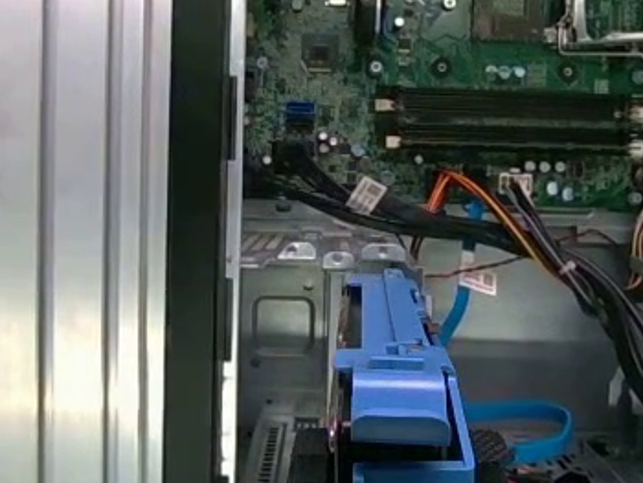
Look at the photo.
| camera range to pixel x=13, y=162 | 18 in. |
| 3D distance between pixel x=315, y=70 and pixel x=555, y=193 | 6 in. |
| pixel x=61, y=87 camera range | 18 in. |
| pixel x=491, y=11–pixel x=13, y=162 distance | 12 in. |
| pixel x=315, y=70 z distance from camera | 17 in. |
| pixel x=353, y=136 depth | 17 in. |
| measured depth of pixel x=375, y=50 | 17 in. |
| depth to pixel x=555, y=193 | 17 in. |
